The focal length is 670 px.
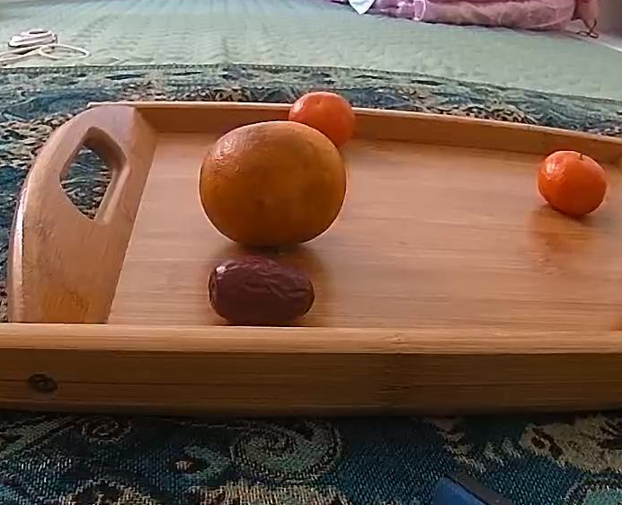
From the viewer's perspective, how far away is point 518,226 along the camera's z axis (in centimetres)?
29.7

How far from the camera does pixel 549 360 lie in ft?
0.573

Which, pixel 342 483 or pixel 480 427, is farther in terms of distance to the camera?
pixel 480 427

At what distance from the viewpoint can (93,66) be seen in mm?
595

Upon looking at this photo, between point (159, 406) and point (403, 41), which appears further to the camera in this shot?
point (403, 41)

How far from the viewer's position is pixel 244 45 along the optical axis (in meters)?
0.807

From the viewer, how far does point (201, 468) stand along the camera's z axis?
0.156 metres

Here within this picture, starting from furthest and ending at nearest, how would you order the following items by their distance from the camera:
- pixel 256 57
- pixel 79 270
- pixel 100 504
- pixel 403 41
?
1. pixel 403 41
2. pixel 256 57
3. pixel 79 270
4. pixel 100 504

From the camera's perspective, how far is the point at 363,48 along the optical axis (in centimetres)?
84.9

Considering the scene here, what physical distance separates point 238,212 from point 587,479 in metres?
0.140

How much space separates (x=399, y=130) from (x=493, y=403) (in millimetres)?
249

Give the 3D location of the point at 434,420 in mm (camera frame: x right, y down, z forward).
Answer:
(35, 46, 182)

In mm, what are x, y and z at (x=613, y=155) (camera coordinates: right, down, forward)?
(206, -69, 421)

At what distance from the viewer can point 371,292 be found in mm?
231

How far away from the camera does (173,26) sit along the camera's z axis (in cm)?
96.7

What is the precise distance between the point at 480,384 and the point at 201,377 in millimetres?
75

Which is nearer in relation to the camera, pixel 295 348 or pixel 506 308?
pixel 295 348

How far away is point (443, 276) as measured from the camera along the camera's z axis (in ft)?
0.810

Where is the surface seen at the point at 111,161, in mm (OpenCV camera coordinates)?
(-94, -45, 308)

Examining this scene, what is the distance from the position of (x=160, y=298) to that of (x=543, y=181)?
0.668 ft

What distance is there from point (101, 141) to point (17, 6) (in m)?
1.325

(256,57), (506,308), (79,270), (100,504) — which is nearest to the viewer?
(100,504)

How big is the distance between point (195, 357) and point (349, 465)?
47 millimetres
